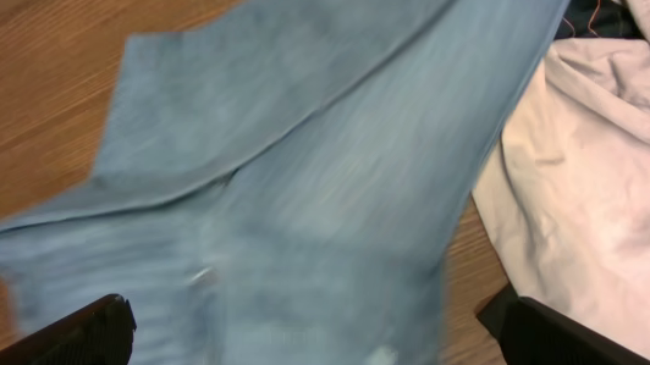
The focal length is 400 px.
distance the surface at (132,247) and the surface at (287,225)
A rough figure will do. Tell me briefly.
That's roughly 17 centimetres.
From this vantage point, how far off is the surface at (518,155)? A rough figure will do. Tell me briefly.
Estimated at 34 centimetres.
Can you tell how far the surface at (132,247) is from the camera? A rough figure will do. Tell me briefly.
41 centimetres from the camera.
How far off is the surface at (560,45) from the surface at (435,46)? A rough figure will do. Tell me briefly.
About 10 centimetres apart.
